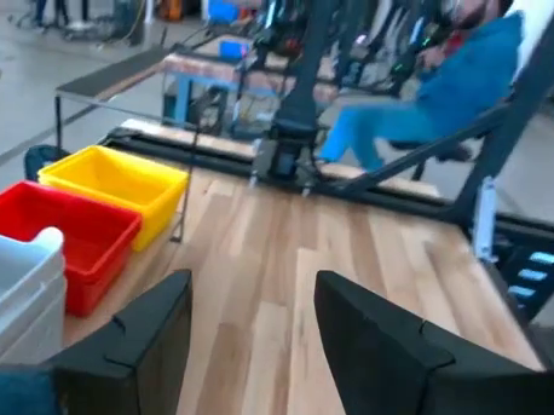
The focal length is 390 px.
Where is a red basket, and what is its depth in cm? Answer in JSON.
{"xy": [99, 228], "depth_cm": 46.3}
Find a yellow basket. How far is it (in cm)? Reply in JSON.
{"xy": [105, 174], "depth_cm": 55.7}
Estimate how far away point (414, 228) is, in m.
0.740
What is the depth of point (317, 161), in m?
0.825
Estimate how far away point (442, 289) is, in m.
0.587
